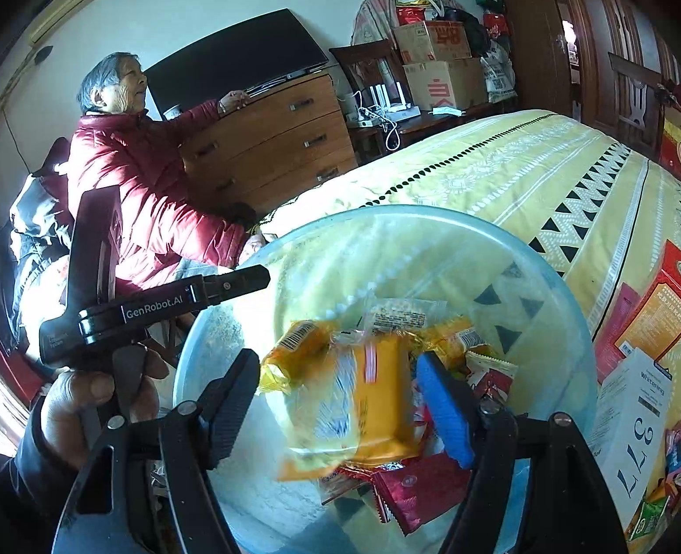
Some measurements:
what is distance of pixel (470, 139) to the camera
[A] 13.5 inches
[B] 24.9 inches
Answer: [B] 24.9 inches
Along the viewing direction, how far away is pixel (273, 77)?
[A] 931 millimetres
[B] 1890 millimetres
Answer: [A] 931 millimetres
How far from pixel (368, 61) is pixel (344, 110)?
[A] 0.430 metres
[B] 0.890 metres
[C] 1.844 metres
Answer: [A] 0.430 metres
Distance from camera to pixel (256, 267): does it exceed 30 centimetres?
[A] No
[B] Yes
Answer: [A] No
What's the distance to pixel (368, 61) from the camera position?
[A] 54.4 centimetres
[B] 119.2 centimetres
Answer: [B] 119.2 centimetres
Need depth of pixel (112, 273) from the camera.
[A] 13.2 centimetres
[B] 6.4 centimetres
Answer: [A] 13.2 centimetres
